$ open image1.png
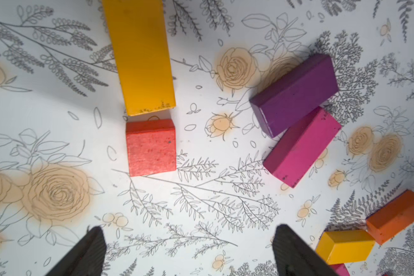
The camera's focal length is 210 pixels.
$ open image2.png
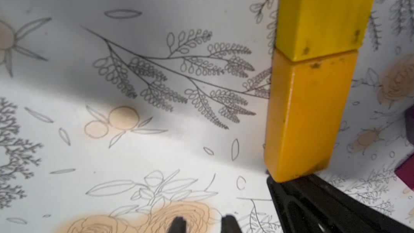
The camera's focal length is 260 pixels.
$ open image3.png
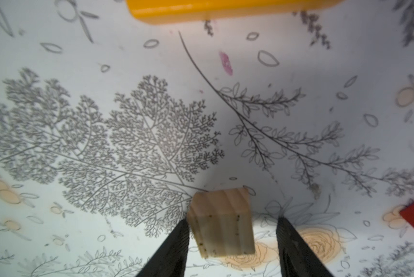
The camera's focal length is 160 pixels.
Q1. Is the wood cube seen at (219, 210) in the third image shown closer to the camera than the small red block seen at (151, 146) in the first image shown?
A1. Yes.

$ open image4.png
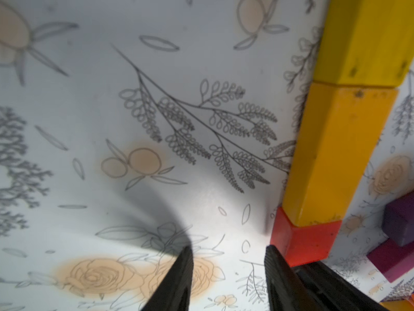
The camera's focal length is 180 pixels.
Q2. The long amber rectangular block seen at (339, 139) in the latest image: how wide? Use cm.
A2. 3

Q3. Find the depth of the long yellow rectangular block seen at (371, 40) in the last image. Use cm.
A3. 5

